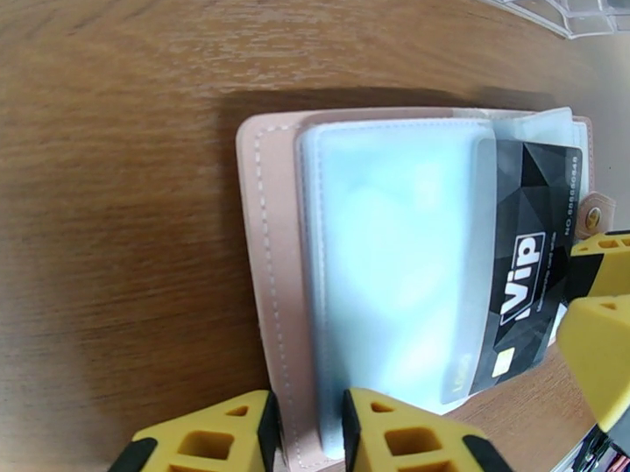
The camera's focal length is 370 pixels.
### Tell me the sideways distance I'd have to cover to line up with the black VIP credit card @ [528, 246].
The left/right displacement of the black VIP credit card @ [528, 246] relative to the tool tip is 6.0 cm right.

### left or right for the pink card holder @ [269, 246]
To center on the pink card holder @ [269, 246], the arm must translate left.

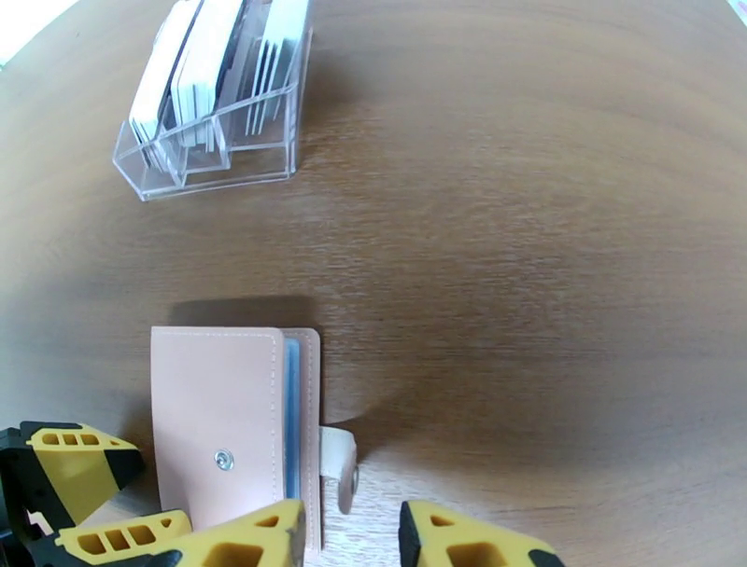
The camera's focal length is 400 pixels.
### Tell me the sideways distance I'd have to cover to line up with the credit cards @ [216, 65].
The left/right displacement of the credit cards @ [216, 65] relative to the tool tip is 5.8 cm left.

